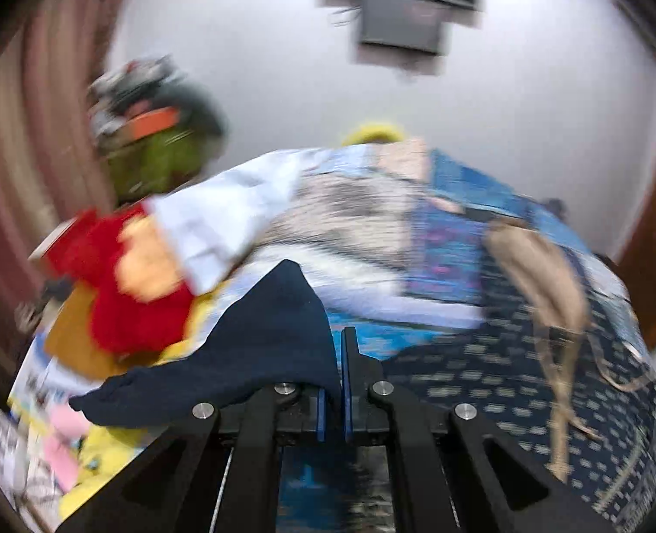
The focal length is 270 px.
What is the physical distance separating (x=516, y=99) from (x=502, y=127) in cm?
19.4

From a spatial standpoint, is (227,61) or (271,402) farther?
(227,61)

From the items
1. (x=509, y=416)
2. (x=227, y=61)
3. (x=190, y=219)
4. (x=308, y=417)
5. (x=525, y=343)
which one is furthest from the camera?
(x=227, y=61)

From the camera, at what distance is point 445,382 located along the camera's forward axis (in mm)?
247

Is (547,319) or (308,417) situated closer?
(308,417)

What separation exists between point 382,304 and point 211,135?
1.453m

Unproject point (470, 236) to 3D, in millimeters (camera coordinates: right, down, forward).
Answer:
(284, -60, 475)

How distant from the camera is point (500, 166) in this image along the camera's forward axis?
1.189 metres

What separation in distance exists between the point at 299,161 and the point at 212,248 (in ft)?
1.075

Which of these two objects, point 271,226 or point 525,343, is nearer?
point 525,343

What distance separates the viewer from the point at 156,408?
12.5cm

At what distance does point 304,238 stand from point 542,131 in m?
1.535

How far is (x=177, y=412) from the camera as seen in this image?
0.124 metres

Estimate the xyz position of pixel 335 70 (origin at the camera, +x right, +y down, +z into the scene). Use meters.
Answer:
(0.030, -0.965, 1.050)

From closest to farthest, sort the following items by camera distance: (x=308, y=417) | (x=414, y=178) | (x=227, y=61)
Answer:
(x=308, y=417)
(x=414, y=178)
(x=227, y=61)

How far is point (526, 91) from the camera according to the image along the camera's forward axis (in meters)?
0.868

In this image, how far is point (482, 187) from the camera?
55.2cm

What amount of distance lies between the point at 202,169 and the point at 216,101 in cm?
41.6

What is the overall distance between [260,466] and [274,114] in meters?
1.495

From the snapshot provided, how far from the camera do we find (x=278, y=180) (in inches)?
21.81

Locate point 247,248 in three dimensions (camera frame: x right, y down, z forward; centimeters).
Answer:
(-12.9, -2.9, 41.2)

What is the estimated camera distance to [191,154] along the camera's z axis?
4.058ft

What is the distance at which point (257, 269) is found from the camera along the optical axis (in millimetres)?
361
